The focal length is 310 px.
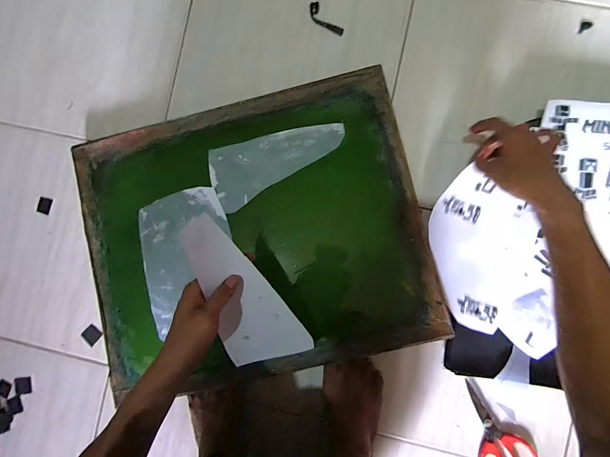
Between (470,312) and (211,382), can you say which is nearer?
(470,312)

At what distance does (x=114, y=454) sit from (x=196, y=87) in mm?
550

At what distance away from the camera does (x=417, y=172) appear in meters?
0.545

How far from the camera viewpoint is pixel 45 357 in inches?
23.28

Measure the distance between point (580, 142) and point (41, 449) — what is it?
1.073 metres

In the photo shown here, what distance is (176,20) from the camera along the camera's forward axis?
22.98 inches

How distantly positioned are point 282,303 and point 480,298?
31.8 centimetres

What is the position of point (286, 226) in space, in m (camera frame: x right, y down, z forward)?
(-0.031, -0.003, 0.531)

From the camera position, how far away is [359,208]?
0.522m

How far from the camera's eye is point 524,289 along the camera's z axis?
0.500 m

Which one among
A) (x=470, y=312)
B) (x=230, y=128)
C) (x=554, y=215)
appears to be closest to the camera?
(x=554, y=215)

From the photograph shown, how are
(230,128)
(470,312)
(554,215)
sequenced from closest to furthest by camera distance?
(554,215) < (470,312) < (230,128)

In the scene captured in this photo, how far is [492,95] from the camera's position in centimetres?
54.2

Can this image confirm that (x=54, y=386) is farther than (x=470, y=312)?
Yes

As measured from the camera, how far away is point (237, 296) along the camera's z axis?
420mm

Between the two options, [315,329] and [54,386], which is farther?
[54,386]

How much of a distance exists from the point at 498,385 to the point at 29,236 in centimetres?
96.3

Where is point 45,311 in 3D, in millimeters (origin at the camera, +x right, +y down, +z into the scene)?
(-487, 156, 591)

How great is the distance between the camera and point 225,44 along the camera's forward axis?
57.2 centimetres

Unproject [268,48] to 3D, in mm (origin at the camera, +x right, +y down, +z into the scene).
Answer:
(-67, -329, 575)

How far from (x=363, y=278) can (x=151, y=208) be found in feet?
1.235

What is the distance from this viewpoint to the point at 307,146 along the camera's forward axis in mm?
524

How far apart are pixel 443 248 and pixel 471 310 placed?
108 mm
